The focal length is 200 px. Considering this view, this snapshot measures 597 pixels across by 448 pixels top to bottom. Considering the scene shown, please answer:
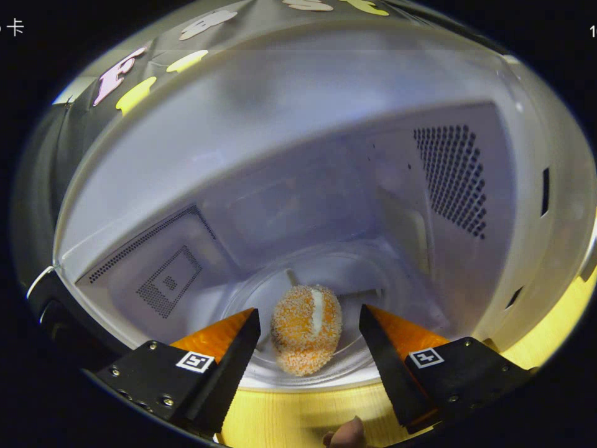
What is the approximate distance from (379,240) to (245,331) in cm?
21.9

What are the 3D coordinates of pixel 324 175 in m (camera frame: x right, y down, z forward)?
(0.039, -0.082, 0.288)

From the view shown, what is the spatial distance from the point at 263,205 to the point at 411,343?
0.923ft

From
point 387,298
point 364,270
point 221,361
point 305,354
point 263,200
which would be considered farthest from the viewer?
point 263,200

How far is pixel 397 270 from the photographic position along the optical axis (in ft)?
0.643

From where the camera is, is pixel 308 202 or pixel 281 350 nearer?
pixel 281 350

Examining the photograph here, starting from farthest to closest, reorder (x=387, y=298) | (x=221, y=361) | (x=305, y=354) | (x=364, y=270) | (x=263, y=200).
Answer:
(x=263, y=200)
(x=364, y=270)
(x=387, y=298)
(x=305, y=354)
(x=221, y=361)

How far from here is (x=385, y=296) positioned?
172 mm

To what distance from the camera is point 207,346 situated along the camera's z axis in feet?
0.266

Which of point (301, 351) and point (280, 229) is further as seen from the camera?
point (280, 229)

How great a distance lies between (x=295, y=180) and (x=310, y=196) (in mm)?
37

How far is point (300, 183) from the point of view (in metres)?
0.295

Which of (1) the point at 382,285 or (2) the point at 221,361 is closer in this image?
(2) the point at 221,361

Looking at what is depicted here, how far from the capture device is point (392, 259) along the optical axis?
215 millimetres

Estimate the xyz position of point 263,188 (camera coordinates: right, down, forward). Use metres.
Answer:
(-0.054, -0.062, 0.296)

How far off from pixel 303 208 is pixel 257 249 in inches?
4.49

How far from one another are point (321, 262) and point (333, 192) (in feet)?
0.396

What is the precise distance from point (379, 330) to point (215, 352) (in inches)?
3.78

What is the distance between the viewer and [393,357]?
6.8 cm

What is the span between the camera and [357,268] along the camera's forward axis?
0.749ft

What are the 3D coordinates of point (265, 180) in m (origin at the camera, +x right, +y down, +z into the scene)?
(-0.050, -0.074, 0.292)

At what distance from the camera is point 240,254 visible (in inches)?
13.26

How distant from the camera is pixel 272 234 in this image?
32.8cm
